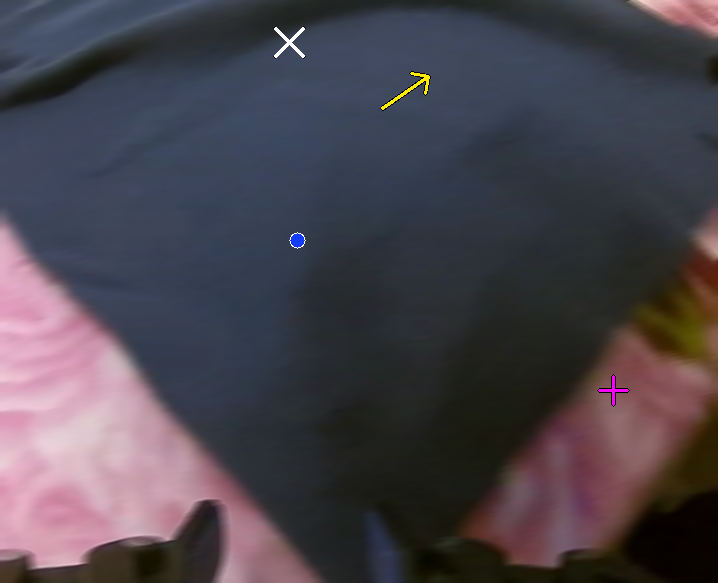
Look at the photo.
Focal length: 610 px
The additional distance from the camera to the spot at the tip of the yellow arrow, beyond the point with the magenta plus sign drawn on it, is 10 cm.
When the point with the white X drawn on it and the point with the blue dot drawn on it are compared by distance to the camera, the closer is the point with the blue dot drawn on it.
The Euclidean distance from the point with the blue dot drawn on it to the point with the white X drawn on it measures 16 cm.
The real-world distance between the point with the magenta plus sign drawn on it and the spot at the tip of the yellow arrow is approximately 20 cm.
